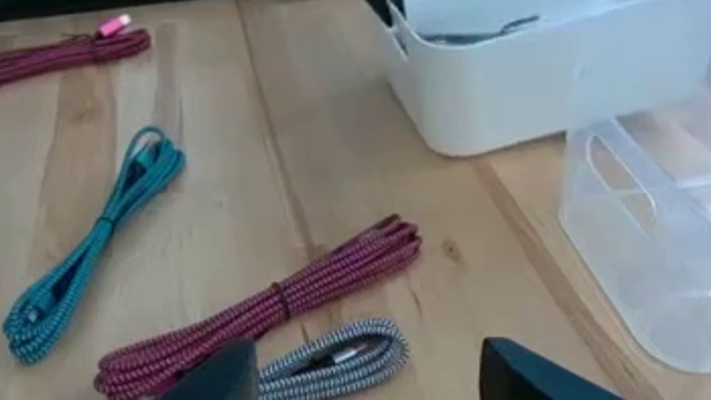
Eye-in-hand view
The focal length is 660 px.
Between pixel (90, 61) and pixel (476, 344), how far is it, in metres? 0.371 m
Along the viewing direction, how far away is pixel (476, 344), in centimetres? 29.1 cm
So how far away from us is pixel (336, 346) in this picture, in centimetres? 27.7 cm
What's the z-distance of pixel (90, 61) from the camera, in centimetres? 50.3 cm
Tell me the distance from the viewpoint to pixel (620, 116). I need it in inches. 17.1 in
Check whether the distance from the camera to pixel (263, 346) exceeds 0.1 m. yes
